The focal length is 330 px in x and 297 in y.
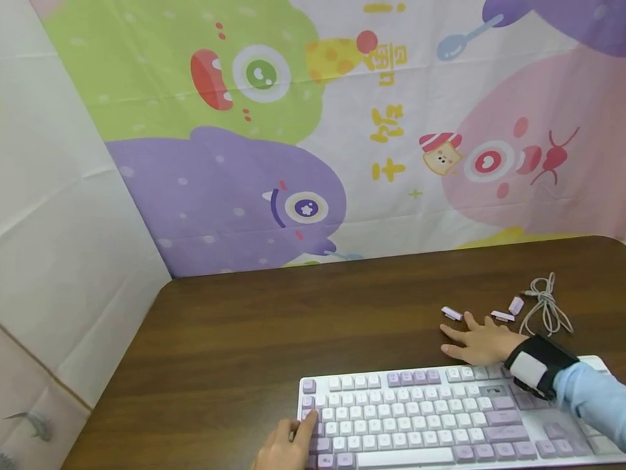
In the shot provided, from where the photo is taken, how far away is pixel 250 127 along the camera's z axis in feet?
1.734

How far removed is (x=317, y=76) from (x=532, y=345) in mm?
484

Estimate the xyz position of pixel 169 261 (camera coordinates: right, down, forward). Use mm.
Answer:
(-306, 62, 735)

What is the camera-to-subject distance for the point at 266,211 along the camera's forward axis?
64.0 centimetres

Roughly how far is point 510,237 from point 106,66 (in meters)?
0.791

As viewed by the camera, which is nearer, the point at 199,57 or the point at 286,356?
the point at 199,57

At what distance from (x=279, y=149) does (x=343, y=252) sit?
11.11 inches

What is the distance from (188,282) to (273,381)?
0.344 meters

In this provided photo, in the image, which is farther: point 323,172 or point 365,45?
point 323,172

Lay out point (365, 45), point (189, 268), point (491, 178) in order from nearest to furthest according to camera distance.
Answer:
1. point (365, 45)
2. point (491, 178)
3. point (189, 268)

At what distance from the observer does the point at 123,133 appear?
0.549 meters

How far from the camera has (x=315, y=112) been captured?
510 mm

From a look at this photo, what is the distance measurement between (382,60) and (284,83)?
0.480ft

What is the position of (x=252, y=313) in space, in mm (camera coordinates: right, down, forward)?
(-115, 168, 645)

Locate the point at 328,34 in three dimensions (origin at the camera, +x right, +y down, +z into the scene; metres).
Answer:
(0.021, -0.300, 0.443)

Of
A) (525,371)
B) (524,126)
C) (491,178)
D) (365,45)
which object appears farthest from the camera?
(491,178)

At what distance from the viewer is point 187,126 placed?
0.533m

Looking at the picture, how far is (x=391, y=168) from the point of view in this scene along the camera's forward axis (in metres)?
0.575

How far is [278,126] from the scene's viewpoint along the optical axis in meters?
0.527

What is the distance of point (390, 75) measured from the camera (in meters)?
0.477

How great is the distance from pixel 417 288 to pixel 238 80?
1.608 feet

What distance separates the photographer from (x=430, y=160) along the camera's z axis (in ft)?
1.848

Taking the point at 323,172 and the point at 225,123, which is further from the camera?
the point at 323,172
